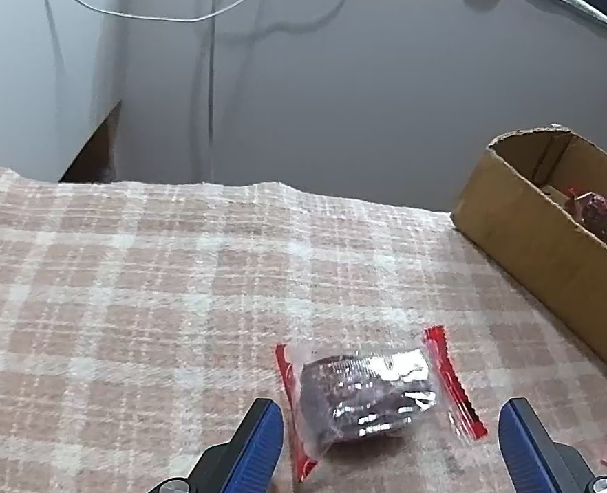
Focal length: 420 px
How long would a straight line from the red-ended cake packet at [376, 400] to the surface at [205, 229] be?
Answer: The 3D distance between the red-ended cake packet at [376, 400] and the surface at [205, 229] comes to 13.3cm.
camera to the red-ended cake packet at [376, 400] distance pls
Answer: Seen from the camera, the red-ended cake packet at [376, 400] lies at a depth of 13.4cm.
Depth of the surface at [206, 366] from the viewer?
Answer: Judging by eye, the surface at [206, 366] is 16.8cm from the camera.
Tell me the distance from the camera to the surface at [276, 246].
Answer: The depth of the surface at [276, 246] is 22.3cm.
